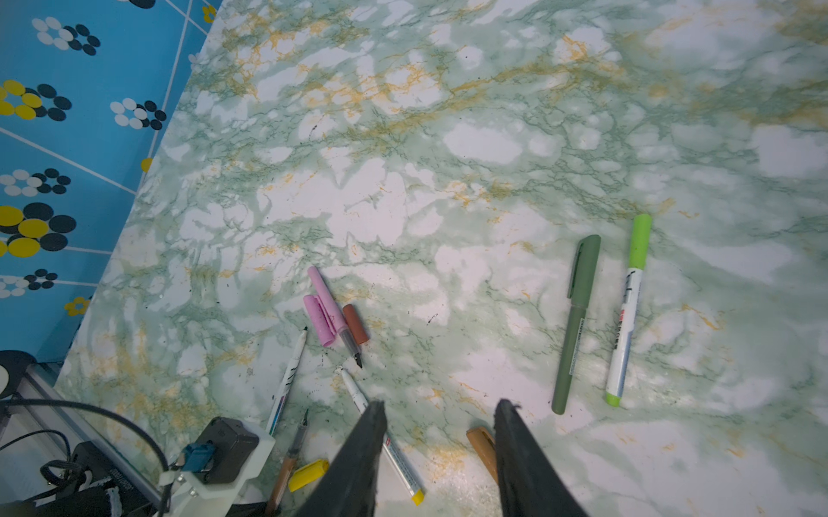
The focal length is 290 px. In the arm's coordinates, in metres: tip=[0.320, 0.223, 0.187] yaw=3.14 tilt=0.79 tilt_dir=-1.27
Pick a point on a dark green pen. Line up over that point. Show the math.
Dark green pen: at (576, 322)
Going straight down, the gripper lands at: (491, 366)
Error right in the picture ≈ 0.071 m
Error up in the picture ≈ 0.033 m
Picture right, in the arm's axes = (cos(yaw), sin(yaw)) = (cos(3.14), sin(3.14)) = (-1.000, 0.002)
Picture up, in the arm's axes = (-sin(yaw), cos(yaw)) = (-0.002, -1.000)
Move = error right · picture right + error up · picture up = 0.071 · (-1.000, 0.002) + 0.033 · (-0.002, -1.000) = (-0.071, -0.033) m
Goal = tip + move = (0.320, 0.223) + (-0.071, -0.033) = (0.249, 0.190) m
Length of the move = √((-0.071)² + (-0.033)²) = 0.078 m
Lined up before moving (within 0.02 m)? 0.078 ≥ 0.02, so no
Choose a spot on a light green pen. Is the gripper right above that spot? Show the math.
Light green pen: at (628, 313)
Going straight down, the gripper lands at: (491, 366)
Error right in the picture ≈ 0.108 m
Error up in the picture ≈ 0.038 m
Picture right, in the arm's axes = (cos(yaw), sin(yaw)) = (cos(3.14), sin(3.14)) = (-1.000, 0.002)
Picture up, in the arm's axes = (-sin(yaw), cos(yaw)) = (-0.002, -1.000)
Move = error right · picture right + error up · picture up = 0.108 · (-1.000, 0.002) + 0.038 · (-0.002, -1.000) = (-0.108, -0.038) m
Goal = tip + move = (0.320, 0.223) + (-0.108, -0.038) = (0.212, 0.185) m
Length of the move = √((-0.108)² + (-0.038)²) = 0.114 m
Lined up (within 0.02 m)? 0.114 ≥ 0.02, so no
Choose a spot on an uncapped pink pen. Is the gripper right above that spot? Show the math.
Uncapped pink pen: at (324, 289)
Going straight down, the gripper lands at: (491, 366)
Error right in the picture ≈ -0.175 m
Error up in the picture ≈ 0.072 m
Picture right, in the arm's axes = (cos(yaw), sin(yaw)) = (cos(3.14), sin(3.14)) = (-1.000, 0.002)
Picture up, in the arm's axes = (-sin(yaw), cos(yaw)) = (-0.002, -1.000)
Move = error right · picture right + error up · picture up = -0.175 · (-1.000, 0.002) + 0.072 · (-0.002, -1.000) = (0.175, -0.072) m
Goal = tip + move = (0.320, 0.223) + (0.175, -0.072) = (0.495, 0.151) m
Length of the move = √(0.175² + (-0.072)²) = 0.189 m
Lined up (within 0.02 m)? 0.189 ≥ 0.02, so no
